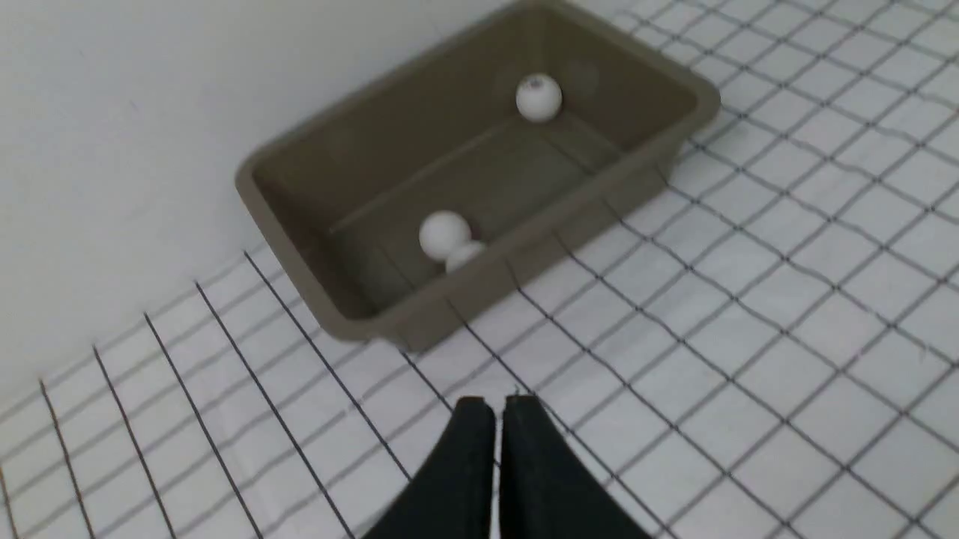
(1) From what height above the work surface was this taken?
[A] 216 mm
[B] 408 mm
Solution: B
